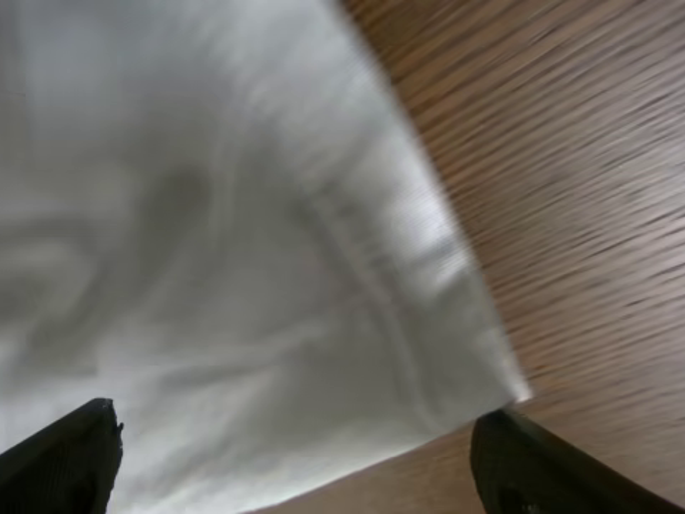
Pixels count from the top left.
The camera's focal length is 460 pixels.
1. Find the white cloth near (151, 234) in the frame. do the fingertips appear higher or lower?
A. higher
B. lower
B.
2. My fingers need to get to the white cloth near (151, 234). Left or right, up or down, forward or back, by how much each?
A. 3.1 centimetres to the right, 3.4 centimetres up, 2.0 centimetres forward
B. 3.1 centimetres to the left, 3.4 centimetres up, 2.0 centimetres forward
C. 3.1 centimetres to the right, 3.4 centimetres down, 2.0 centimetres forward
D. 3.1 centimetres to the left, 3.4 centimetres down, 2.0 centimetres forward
B.
